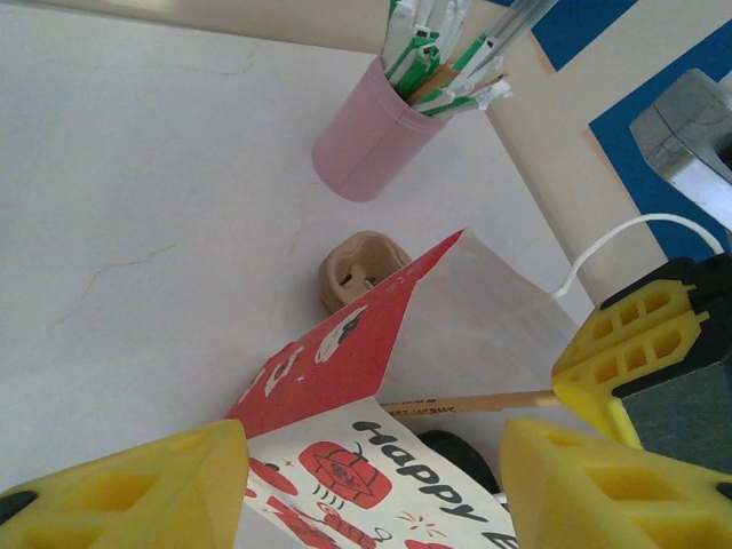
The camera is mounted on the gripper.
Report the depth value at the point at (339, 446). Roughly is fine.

Approx. 19 centimeters

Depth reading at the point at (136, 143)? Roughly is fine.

Approx. 44 centimeters

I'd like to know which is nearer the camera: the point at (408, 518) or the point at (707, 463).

The point at (707, 463)

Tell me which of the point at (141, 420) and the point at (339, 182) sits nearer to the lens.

The point at (141, 420)

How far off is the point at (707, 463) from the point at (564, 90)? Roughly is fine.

Approx. 77 centimeters

